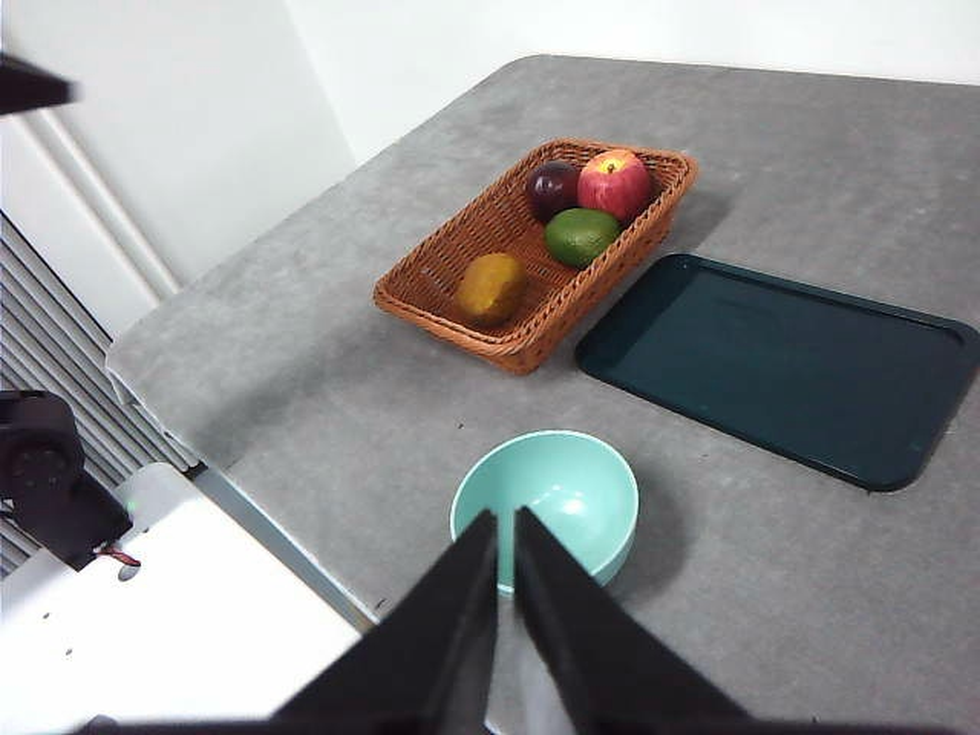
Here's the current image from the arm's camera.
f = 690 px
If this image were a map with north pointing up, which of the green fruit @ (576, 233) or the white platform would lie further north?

the green fruit

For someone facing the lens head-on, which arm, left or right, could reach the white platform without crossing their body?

right

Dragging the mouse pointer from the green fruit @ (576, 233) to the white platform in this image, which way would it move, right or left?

left

